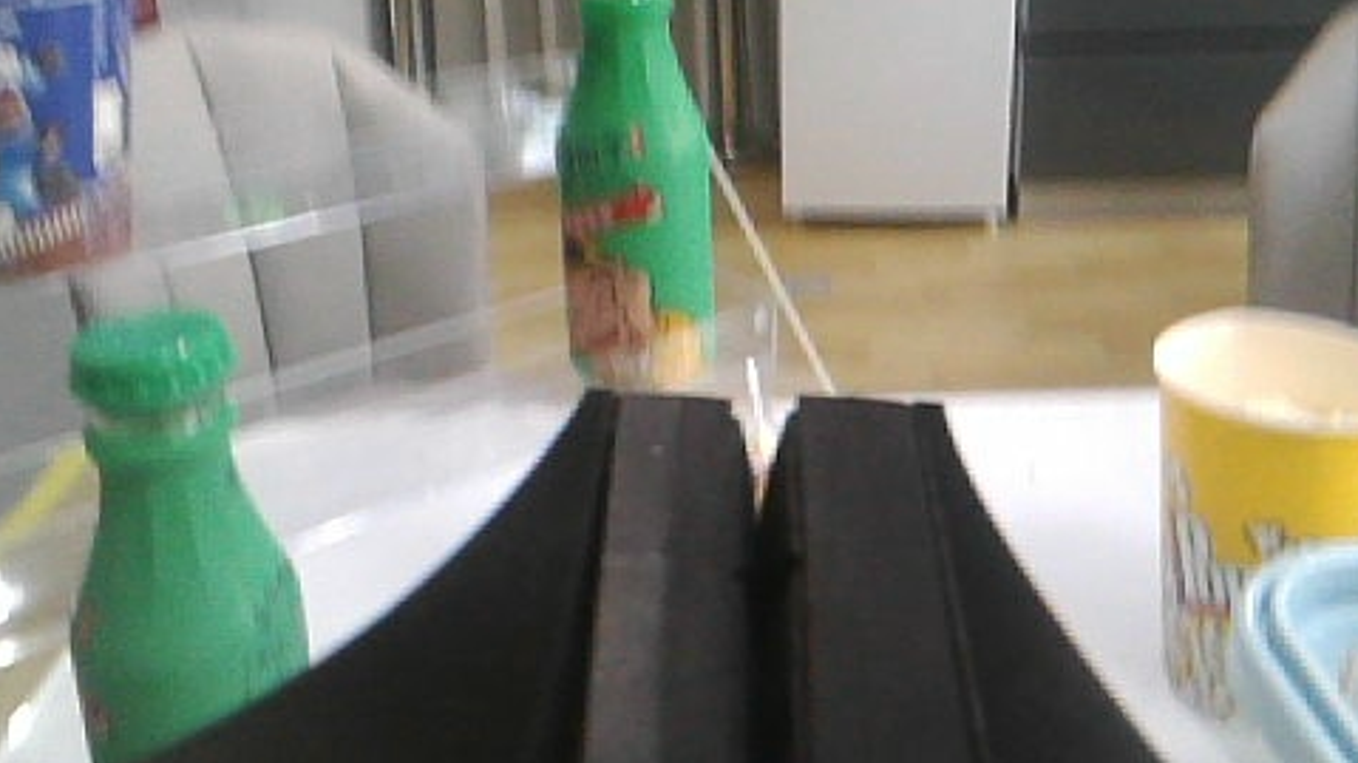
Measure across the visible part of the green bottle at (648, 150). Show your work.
True span ≈ 6.3 cm
Edges: (558, 153), (709, 149)
Span in the image = √((709 - 558)² + (153 - 149)²) = 151 px
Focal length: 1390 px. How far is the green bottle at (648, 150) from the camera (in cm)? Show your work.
Depth = focal length × true span / span in the image = 1390 × 6.3 / 151 = 58.0 cm
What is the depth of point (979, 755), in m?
0.07
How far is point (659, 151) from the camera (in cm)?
57.0
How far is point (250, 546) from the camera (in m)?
0.42
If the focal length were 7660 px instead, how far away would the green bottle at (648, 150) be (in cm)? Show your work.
Depth = focal length × true span / span in the image = 7660 × 6.3 / 151 = 319.6 cm
